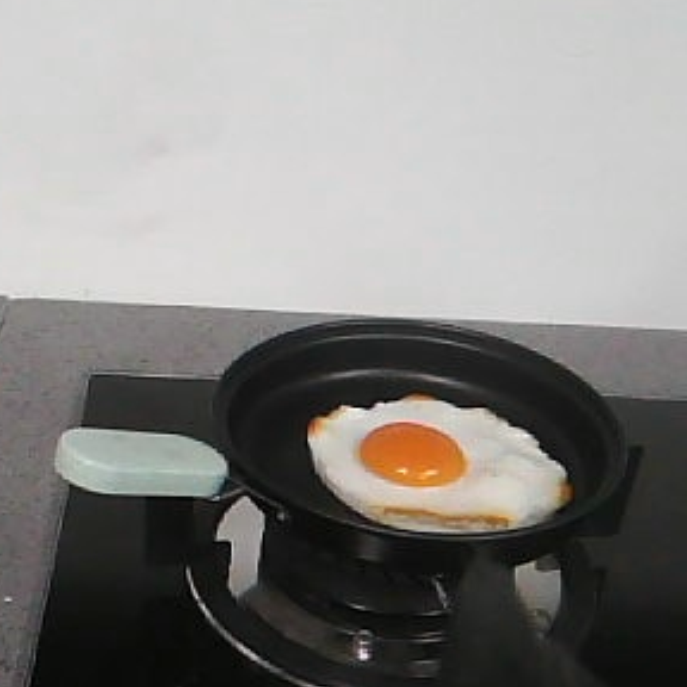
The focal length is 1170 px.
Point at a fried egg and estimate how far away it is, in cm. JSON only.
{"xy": [418, 463], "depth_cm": 46.4}
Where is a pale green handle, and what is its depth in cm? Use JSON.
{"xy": [122, 463], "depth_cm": 39.0}
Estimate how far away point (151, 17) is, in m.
0.658
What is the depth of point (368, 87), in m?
0.678
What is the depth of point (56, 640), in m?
0.479
